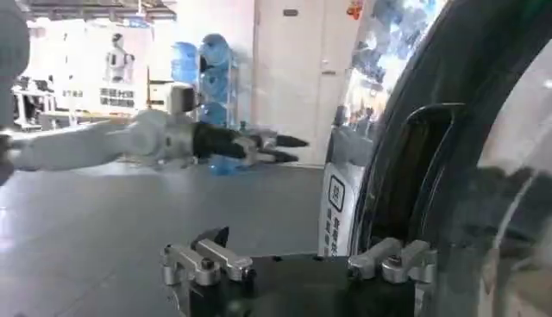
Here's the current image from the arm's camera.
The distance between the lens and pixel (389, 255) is 0.15 m.
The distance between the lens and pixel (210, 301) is 0.13 m.
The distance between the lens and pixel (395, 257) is 0.15 m.
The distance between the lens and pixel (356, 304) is 0.12 m.
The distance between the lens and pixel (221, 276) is 0.14 m.
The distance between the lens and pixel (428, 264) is 0.15 m.
